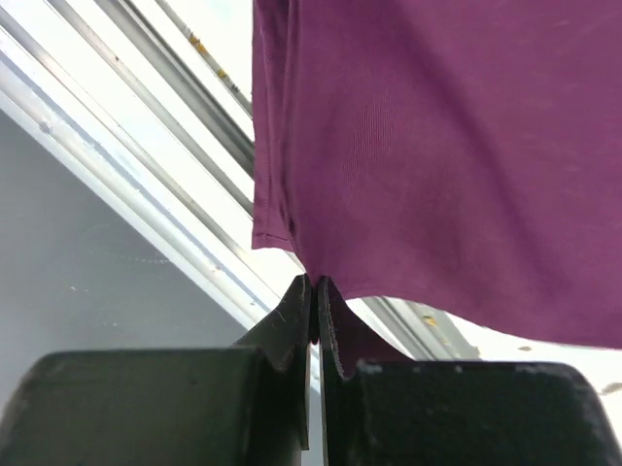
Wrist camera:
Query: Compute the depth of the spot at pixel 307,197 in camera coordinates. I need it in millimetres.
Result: From where the picture was taken, the spot at pixel 307,197 is about 175 millimetres away.
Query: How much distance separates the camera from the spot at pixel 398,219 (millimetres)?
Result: Seen from the camera, the spot at pixel 398,219 lies at a depth of 190 millimetres.
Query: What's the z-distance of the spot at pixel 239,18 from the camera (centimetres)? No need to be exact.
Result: From the lens, the spot at pixel 239,18 is about 16 centimetres away.
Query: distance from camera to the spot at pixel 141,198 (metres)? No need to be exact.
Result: Looking through the camera, the spot at pixel 141,198 is about 0.23 metres away.
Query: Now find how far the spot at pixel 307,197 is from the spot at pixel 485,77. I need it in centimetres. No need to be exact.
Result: The straight-line distance between the spot at pixel 485,77 and the spot at pixel 307,197 is 9 centimetres.
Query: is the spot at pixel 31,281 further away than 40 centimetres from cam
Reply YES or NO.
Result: NO
